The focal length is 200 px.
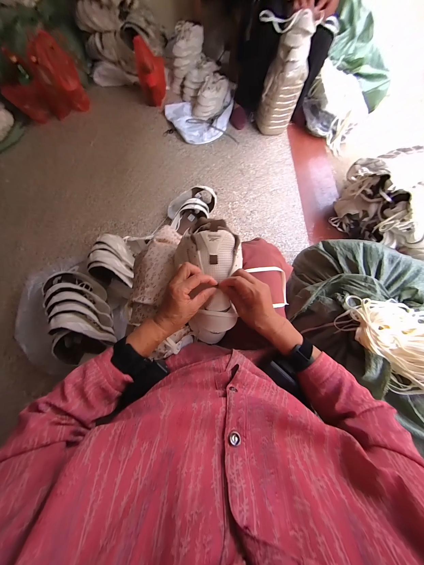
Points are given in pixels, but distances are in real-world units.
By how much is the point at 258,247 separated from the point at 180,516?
42.4cm

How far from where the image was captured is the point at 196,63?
3.863 ft

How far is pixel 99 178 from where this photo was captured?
1.030m

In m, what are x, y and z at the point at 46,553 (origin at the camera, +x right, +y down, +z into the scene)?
(-0.107, 0.176, 0.128)

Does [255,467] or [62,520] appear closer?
[62,520]

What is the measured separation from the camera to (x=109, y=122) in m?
1.181

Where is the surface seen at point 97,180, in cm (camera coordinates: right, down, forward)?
(-59.2, -53.0, 102.4)

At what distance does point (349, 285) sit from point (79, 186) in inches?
49.94

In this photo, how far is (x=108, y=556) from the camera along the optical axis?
131mm

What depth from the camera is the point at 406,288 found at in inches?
23.07

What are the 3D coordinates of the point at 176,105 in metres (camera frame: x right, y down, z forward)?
(-0.222, -1.091, 1.215)

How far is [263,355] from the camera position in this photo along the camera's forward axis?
0.371 meters

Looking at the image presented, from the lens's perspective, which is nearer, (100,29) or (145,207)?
(145,207)

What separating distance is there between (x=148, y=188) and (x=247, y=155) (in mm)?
604

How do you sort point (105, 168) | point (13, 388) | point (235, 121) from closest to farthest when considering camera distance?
point (13, 388) < point (105, 168) < point (235, 121)

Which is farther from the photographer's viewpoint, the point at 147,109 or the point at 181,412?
the point at 147,109

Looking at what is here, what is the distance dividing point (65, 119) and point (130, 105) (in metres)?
0.399

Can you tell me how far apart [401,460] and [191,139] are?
4.733ft

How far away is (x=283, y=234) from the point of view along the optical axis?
3.211 ft

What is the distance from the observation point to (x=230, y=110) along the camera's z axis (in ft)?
3.933

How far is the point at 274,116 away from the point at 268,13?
362 mm

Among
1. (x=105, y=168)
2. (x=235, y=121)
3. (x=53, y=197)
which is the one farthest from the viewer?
(x=235, y=121)

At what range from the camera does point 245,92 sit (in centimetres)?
118.5
